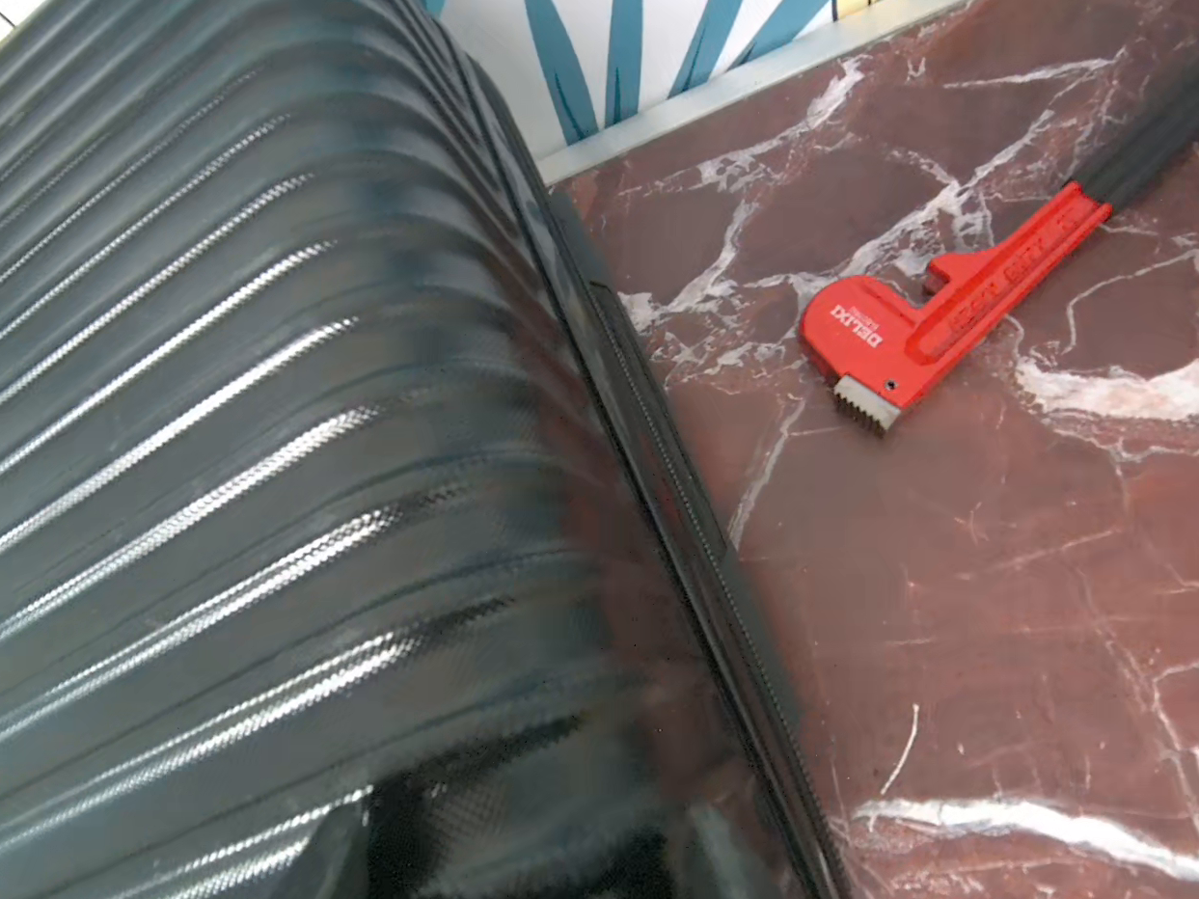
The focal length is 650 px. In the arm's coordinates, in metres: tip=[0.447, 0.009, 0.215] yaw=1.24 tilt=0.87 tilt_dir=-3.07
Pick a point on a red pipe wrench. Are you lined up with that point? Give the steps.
Red pipe wrench: pixel (943, 300)
Spot straight below the gripper: (734, 753)
Error right in the picture ~ 0.099 m
Error up in the picture ~ 0.163 m
Picture right, in the arm's axes = (cos(yaw), sin(yaw)) = (cos(1.24), sin(1.24)) = (0.325, 0.946)
Picture up, in the arm's axes = (-sin(yaw), cos(yaw)) = (-0.946, 0.325)
Move = error right * picture right + error up * picture up = 0.099 * (0.325, 0.946) + 0.163 * (-0.946, 0.325) = (-0.122, 0.147) m
New position = tip + move = (0.447, 0.009) + (-0.122, 0.147) = (0.325, 0.156) m
Length of the move = sqrt((-0.122)**2 + 0.147**2) = 0.191 m
Lined up (within 0.02 m)? 0.191 >= 0.02, so no
